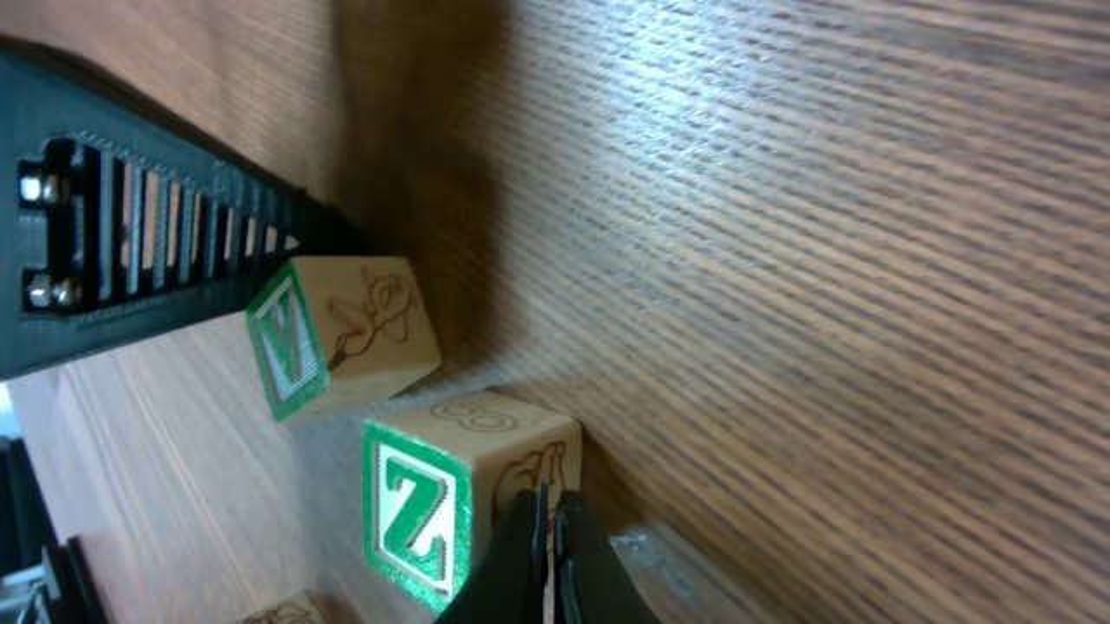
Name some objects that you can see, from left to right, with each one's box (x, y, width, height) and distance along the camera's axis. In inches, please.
wooden letter block: [362, 392, 219, 220], 3.7 in
clear plastic object: [610, 525, 176, 99], 3.9 in

